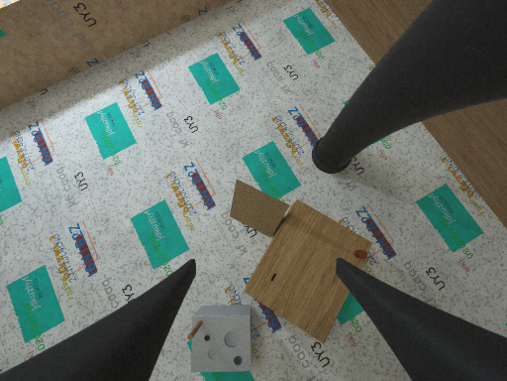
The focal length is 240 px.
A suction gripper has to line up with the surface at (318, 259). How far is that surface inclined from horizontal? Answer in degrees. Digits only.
0
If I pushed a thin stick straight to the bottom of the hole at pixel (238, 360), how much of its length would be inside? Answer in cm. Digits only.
2
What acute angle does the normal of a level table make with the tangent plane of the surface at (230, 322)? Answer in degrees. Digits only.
90
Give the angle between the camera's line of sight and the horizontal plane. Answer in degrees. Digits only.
77
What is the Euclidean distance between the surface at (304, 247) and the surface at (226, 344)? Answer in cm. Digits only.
22
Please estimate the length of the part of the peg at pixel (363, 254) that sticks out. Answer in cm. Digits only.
2
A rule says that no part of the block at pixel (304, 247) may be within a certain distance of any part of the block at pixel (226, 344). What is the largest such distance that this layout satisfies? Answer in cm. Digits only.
3
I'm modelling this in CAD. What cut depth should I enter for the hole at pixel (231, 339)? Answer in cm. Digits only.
1
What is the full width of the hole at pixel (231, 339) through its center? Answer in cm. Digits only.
3
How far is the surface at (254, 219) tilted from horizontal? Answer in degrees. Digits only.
66
